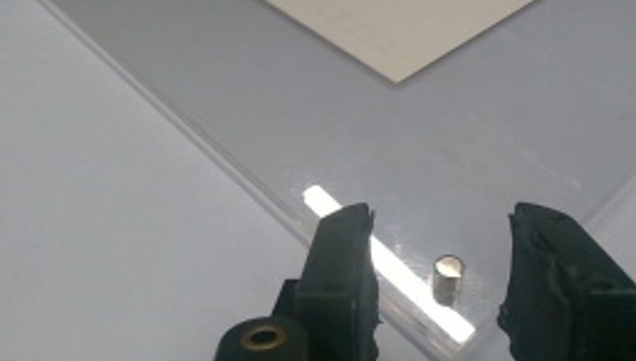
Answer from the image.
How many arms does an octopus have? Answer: An octopus has eight arms.
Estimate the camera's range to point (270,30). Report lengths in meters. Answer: 0.244
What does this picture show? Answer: A gripper's open dark jaws are on either side of a small metal cylinder on a glossy grey sheet, with a cream flat piece behind.
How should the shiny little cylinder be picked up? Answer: Close the jaws slowly and gently around its sides so it doesn't tip over or slip away.
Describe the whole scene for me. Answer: Two dark gripper jaws reach in from the bottom of the view, with a small shiny metal cylinder standing between them. It sits on a smooth grey, see-through-looking sheet that has a bright strip of reflected light on it. A cream-coloured flat piece with a pointed corner lies further back, and a plain pale surface shows on the left.
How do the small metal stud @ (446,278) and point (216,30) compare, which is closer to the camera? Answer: small metal stud @ (446,278)
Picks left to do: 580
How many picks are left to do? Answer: There are 580 picks left to do.
